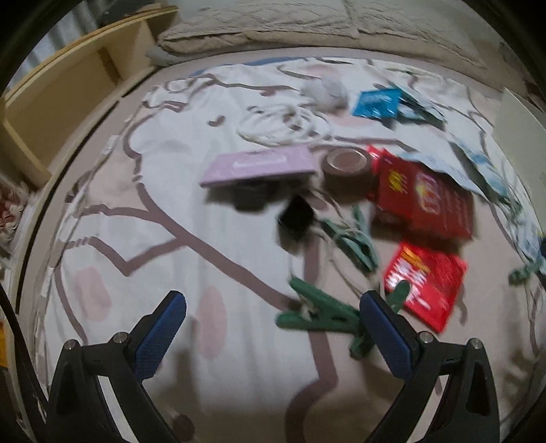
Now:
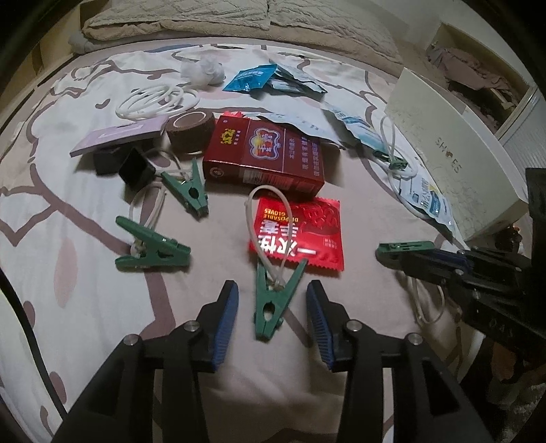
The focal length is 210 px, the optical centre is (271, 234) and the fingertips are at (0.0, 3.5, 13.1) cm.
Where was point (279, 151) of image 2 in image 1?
[440, 204]
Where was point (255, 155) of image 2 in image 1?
[423, 207]
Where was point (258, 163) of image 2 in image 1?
[426, 217]
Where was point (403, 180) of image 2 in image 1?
[519, 226]
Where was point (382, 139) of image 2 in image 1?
[504, 181]
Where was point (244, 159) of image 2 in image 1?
[414, 211]
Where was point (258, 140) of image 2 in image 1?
[422, 189]
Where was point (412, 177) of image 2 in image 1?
[525, 222]
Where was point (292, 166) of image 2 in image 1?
[451, 222]
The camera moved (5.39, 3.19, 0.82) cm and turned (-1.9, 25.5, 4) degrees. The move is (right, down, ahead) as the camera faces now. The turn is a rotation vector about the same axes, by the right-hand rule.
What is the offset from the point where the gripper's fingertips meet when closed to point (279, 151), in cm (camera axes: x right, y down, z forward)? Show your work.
In image 1: (440, 204)
Lens distortion: large, but it has little effect on this depth
Corrected for the turn = (440, 204) rotated by (1.9, -25.5, -4) degrees = (319, 197)
Parallax in y = 197 - 151 = 46 px
Pixels from centre = 197 - 234 = -37 px
Depth = (focal length * move down - pixels from centre * move ahead) / parallax = (210 * 3.19 - (-37) * 0.82) / 46 = (669.9 - (-30.34)) / 46 = 700.24 / 46 = 15.2 cm
Right of the camera ~ 0.6 cm
Down from the camera ~ -6.3 cm
From the fingertips = (right, down, depth) - fingertips = (0.6, -6.3, 15.2) - (0.0, 3.5, 13.1) = (0.6, -9.8, 2.1) cm
Between the fingers? no
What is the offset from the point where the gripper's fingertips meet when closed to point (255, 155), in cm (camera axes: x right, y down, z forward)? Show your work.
In image 1: (423, 207)
Lens distortion: too large to triangulate
Depth by eye ~ 14.1 cm
Right of the camera ~ -1.2 cm
Down from the camera ~ -5.6 cm
From the fingertips = (right, down, depth) - fingertips = (-1.2, -5.6, 14.1) - (0.0, 3.5, 13.1) = (-1.2, -9.1, 1.0) cm
Between the fingers? no
